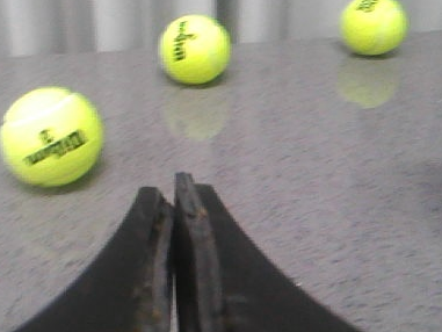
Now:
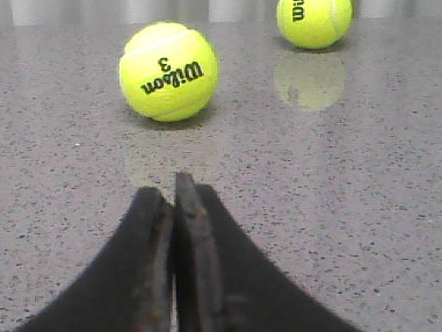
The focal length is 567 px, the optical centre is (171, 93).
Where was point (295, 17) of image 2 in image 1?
[176, 58]
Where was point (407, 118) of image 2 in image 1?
[280, 163]
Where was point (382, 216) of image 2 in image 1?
hidden
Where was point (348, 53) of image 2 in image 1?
[229, 87]
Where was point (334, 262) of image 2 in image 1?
out of view
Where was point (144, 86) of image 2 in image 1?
[25, 159]
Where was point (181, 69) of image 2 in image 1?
[63, 139]
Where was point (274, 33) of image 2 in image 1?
[160, 64]
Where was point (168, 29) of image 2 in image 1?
[49, 97]
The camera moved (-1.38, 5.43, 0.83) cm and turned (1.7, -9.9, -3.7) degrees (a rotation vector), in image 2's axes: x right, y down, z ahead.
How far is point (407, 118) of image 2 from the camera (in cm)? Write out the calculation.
Same point in image 1: (280, 163)
Lens distortion: small
Corrected for the turn = (280, 163) rotated by (-1.7, 9.9, 3.7) degrees = (381, 195)
Parallax in y = 195 − 118 = 77 px
Pixels from centre = 195 − 93 = 102 px
Depth = (focal length × move down − pixels from centre × move ahead) / parallax = (567 × 5.43 − 102 × 0.83) / 77 = (3078.81 − 84.66) / 77 = 2994.15 / 77 = 38.9 cm
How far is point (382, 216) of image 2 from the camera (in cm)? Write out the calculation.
Same point in image 1: hidden, so can't triangulate
Depth by eye ≈ 28.4 cm
